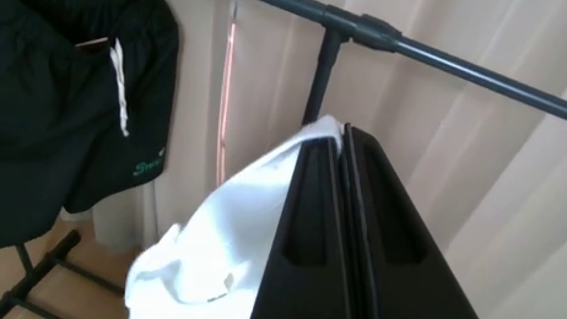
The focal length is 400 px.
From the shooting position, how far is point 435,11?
0.665 meters

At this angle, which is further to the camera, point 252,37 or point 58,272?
point 58,272

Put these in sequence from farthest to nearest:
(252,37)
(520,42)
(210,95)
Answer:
(210,95), (252,37), (520,42)

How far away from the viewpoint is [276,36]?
798 mm

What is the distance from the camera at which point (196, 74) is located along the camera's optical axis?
0.933 meters

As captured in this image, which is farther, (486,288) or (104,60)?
(486,288)

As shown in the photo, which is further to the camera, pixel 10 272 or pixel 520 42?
pixel 10 272

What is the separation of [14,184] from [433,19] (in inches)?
32.25

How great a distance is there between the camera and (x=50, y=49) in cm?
63.2

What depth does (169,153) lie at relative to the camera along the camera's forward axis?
1.092 meters

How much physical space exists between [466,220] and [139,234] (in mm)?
1135

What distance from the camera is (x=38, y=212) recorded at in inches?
32.82

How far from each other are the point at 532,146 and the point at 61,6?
0.830m

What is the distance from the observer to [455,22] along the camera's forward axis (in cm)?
63.6

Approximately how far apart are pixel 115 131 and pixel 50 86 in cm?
17.4

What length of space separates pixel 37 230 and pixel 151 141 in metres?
0.288

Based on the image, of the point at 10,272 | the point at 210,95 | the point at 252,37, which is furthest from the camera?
the point at 10,272

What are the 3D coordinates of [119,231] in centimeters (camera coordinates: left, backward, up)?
(57.9, -145.9, -25.5)

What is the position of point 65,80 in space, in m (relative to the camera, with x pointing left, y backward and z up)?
(0.359, -0.681, 0.132)

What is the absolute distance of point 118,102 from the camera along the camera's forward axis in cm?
75.8

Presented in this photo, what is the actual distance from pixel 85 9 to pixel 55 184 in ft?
1.171

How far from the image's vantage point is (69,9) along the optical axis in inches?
26.00

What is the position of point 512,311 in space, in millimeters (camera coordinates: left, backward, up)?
(-581, -970, -385)
